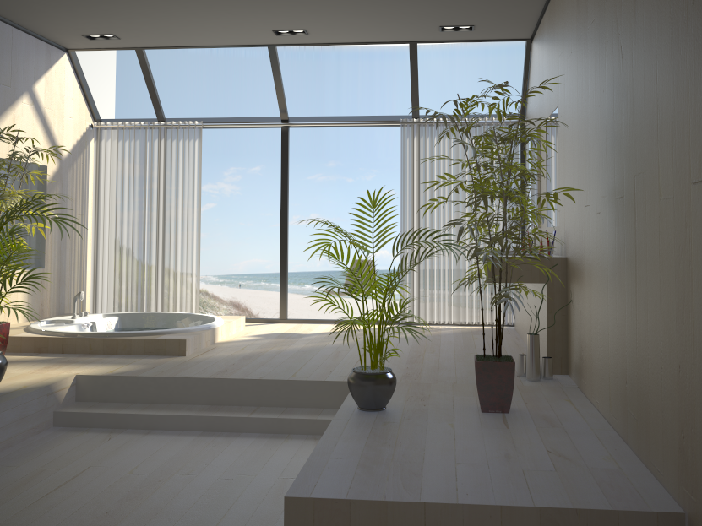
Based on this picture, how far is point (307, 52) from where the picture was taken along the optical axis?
1788 cm

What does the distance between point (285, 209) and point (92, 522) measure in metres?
4.91

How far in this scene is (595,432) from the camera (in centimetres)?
353

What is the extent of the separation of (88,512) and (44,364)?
7.70 feet

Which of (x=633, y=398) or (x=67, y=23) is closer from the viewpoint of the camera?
(x=633, y=398)

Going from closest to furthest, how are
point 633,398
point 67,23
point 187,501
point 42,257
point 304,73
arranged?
point 633,398, point 187,501, point 67,23, point 42,257, point 304,73

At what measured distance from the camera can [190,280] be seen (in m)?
7.88

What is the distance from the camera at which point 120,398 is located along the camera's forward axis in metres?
4.95

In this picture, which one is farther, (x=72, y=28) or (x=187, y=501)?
(x=72, y=28)

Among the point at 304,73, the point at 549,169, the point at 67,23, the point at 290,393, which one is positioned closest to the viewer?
the point at 290,393

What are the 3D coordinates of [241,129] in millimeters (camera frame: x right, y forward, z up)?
(-2618, 17683, 3179)

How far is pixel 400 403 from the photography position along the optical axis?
4149 millimetres

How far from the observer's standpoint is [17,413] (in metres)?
4.33

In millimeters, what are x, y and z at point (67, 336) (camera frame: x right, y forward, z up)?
(-2182, 5885, -558)

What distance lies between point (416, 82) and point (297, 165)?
10872mm

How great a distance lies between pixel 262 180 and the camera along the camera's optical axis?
1786 cm

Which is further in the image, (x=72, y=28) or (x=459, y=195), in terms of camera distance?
(x=459, y=195)

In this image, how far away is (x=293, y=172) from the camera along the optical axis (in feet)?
58.9

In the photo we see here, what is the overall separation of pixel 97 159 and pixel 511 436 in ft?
19.6

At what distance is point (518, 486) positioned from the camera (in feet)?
9.15

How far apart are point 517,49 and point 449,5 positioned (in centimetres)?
1211

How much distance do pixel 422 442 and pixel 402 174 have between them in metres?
4.52

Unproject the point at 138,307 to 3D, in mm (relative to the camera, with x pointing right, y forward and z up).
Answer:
(-2219, 7933, -459)
